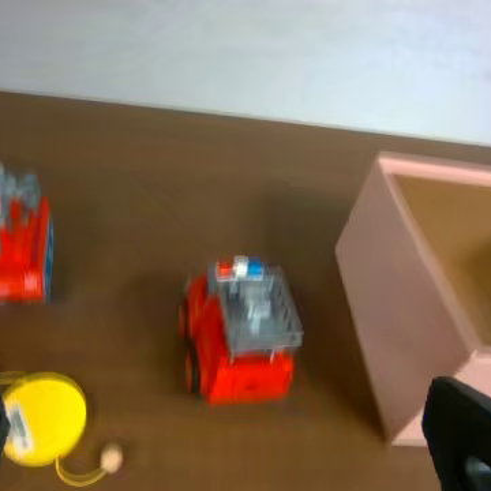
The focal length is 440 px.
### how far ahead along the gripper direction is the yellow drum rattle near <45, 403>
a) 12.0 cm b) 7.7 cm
a

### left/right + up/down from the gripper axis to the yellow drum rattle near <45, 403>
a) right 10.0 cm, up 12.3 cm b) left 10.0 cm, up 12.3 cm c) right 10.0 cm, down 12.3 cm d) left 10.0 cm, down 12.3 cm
d

